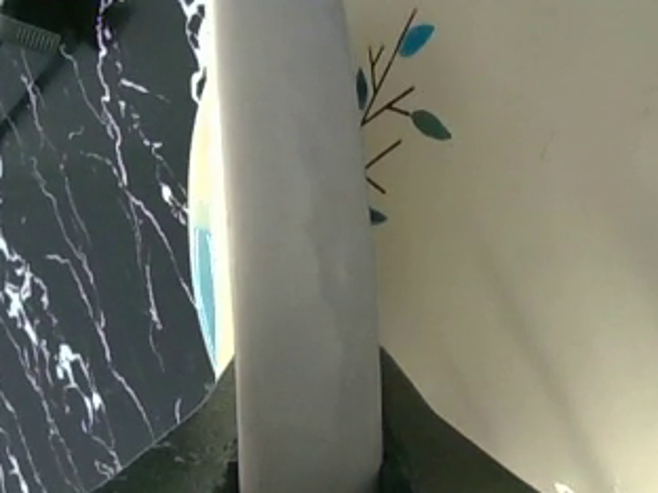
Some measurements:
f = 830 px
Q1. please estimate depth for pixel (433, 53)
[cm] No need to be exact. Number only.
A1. 20

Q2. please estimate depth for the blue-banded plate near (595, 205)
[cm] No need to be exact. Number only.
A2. 18

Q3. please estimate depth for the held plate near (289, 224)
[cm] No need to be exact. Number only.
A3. 8

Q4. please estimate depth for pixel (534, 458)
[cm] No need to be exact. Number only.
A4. 21

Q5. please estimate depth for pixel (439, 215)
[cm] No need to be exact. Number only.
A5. 21

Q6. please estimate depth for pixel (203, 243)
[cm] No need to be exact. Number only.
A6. 27

